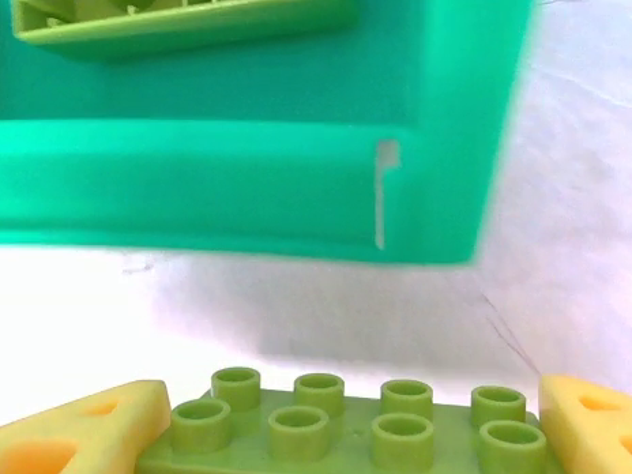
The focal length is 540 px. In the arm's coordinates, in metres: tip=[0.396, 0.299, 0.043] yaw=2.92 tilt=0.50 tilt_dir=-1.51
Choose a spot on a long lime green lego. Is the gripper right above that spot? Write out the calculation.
Long lime green lego: pixel (354, 459)
Where the gripper would land: (348, 410)
Error right in the picture ≈ 0.004 m
Error up in the picture ≈ 0.003 m
Picture right, in the arm's axes = (cos(yaw), sin(yaw)) = (cos(2.92), sin(2.92)) = (-0.976, 0.220)
Picture up, in the arm's axes = (-sin(yaw), cos(yaw)) = (-0.220, -0.976)
Move = error right × picture right + error up × picture up = 0.004 × (-0.976, 0.220) + 0.003 × (-0.220, -0.976) = (-0.005, -0.002) m
New position = tip + move = (0.396, 0.299) + (-0.005, -0.002) = (0.391, 0.297) m
Distance to move = √((-0.005)² + (-0.002)²) = 0.005 m
Lined up (within 0.02 m)? 0.005 < 0.02, so yes
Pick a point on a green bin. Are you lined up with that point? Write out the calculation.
Green bin: pixel (183, 181)
Where the gripper would land: (348, 410)
Error right in the picture ≈ -0.022 m
Error up in the picture ≈ 0.040 m
Picture right, in the arm's axes = (cos(yaw), sin(yaw)) = (cos(2.92), sin(2.92)) = (-0.976, 0.220)
Picture up, in the arm's axes = (-sin(yaw), cos(yaw)) = (-0.220, -0.976)
Move = error right × picture right + error up × picture up = -0.022 × (-0.976, 0.220) + 0.040 × (-0.220, -0.976) = (0.013, -0.044) m
New position = tip + move = (0.396, 0.299) + (0.013, -0.044) = (0.409, 0.255) m
Distance to move = √(0.013² + (-0.044)²) = 0.046 m
Lined up (within 0.02 m)? 0.046 ≥ 0.02, so no
